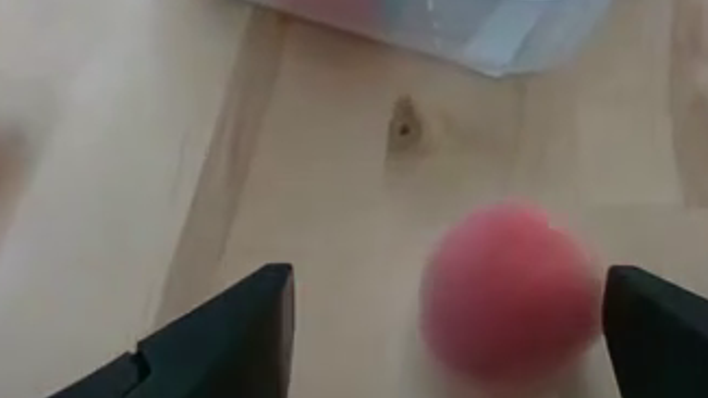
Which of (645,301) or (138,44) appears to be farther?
(138,44)

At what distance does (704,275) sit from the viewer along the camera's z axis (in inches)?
5.56

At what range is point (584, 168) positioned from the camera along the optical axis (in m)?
0.158

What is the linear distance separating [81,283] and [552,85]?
12.2 cm

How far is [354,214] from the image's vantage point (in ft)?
0.536

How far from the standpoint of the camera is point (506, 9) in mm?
160

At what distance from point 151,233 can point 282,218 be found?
3.1cm

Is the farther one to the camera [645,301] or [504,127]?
[504,127]

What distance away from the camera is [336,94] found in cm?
18.5

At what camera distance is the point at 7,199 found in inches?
7.05

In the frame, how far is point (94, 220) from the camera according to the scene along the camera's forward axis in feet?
0.563

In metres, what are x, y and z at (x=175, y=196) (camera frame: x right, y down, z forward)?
(-0.043, -0.001, 0.173)

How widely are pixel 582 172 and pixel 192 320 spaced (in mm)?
103

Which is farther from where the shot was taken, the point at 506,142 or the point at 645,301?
the point at 506,142

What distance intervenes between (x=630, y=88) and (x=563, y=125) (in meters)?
0.021

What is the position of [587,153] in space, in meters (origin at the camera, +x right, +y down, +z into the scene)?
(0.054, -0.011, 0.161)

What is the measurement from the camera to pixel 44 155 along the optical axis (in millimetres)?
186

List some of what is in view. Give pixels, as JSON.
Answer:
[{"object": "small round pinkish-red fruit", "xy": [508, 292]}]
